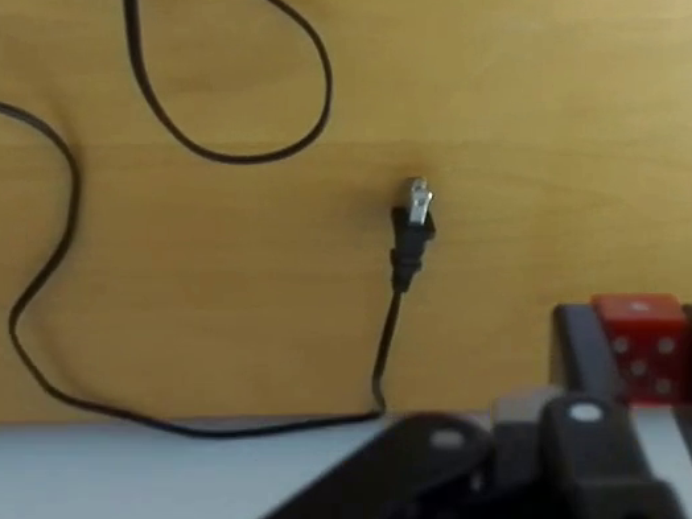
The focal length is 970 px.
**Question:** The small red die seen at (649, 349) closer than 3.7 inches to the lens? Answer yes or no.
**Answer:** No.

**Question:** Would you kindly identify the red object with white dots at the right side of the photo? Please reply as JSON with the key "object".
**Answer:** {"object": "die"}

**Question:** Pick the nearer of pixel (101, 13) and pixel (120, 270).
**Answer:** pixel (101, 13)

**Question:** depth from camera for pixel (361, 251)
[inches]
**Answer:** 18.5

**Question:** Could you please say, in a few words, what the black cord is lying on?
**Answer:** A light-brown wooden surface

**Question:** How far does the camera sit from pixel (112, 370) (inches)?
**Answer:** 21.9

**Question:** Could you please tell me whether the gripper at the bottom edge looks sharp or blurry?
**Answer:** Blurry

